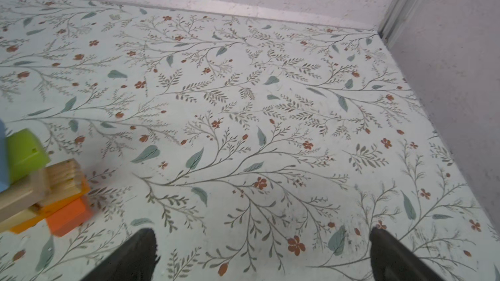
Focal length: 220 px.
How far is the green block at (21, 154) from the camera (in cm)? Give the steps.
True span ≈ 3.3 cm
Edges: (11, 135), (31, 172)
Span in the image = √((31 - 11)² + (172 - 135)²) = 42 px
Distance from the camera = focal length · true span / span in the image = 220 · 3.3 / 42 = 17.3 cm
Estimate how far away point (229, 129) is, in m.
0.328
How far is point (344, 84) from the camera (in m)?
0.420
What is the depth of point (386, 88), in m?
0.427
